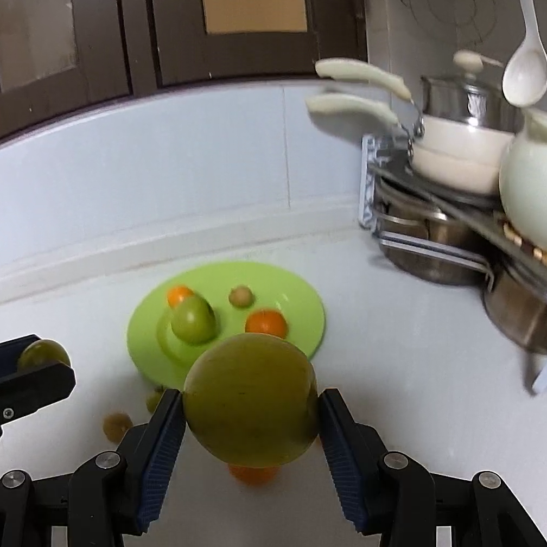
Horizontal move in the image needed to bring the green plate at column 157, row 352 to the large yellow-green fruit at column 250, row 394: right.
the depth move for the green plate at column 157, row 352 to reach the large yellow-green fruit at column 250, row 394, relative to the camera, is closer
